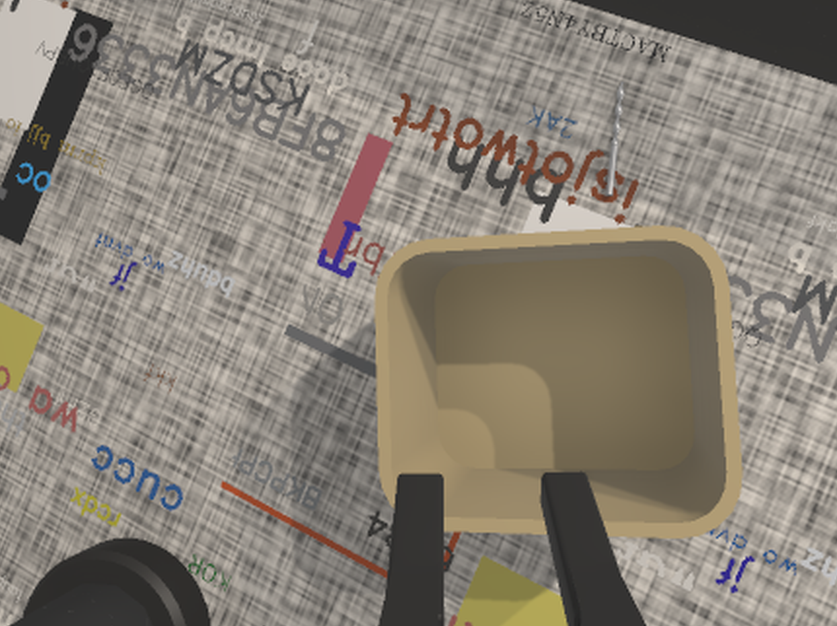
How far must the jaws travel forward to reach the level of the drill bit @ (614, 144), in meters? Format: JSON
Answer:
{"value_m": 0.178}
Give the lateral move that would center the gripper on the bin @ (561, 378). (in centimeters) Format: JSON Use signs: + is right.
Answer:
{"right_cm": 4.1}
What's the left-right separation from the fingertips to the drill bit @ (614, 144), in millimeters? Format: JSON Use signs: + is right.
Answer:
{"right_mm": 66}
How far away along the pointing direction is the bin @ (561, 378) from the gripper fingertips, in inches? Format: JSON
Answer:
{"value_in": 5.7}
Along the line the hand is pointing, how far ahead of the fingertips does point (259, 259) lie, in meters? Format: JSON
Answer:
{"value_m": 0.199}
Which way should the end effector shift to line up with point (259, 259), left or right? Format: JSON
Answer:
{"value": "left"}
